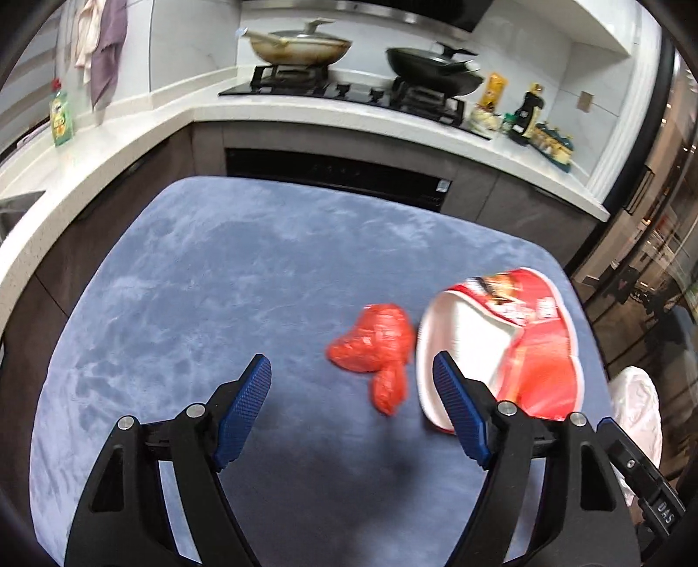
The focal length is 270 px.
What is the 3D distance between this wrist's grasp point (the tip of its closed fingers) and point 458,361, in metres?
0.08

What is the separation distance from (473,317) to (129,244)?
1.179 ft

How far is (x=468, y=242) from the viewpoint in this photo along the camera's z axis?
1.155 ft

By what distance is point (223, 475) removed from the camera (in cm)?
13.1

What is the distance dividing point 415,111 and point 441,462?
747 millimetres

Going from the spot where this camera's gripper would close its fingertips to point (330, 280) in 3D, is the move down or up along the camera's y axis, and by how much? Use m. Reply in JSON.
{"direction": "up", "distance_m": 0.037}

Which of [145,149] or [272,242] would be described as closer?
[272,242]

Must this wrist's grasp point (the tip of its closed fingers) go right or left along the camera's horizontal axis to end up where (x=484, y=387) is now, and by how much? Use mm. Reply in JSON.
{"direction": "right", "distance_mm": 49}

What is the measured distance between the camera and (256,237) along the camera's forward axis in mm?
282

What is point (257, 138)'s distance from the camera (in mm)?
545

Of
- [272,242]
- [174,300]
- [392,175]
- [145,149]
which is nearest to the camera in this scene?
[174,300]

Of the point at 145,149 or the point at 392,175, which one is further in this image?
the point at 392,175

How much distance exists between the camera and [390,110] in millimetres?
566

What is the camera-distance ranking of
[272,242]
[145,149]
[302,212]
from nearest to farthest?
1. [272,242]
2. [302,212]
3. [145,149]

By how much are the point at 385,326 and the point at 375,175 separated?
0.53 metres

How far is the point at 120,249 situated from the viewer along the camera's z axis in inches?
9.12

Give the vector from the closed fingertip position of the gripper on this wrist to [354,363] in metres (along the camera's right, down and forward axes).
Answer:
(0.004, 0.025, 0.062)

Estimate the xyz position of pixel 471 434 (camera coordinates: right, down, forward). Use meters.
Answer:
(0.038, 0.048, 0.068)

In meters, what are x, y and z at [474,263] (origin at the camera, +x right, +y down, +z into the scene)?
(0.162, -0.026, 0.323)

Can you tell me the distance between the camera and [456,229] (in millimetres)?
367

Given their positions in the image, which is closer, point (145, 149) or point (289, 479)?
point (289, 479)

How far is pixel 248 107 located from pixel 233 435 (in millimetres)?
628

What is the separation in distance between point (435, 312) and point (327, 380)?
0.10m

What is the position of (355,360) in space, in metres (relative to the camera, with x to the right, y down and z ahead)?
(0.004, 0.056, 0.190)

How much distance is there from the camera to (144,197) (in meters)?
0.41

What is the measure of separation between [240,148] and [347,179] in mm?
284

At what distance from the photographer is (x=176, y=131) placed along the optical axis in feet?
1.45
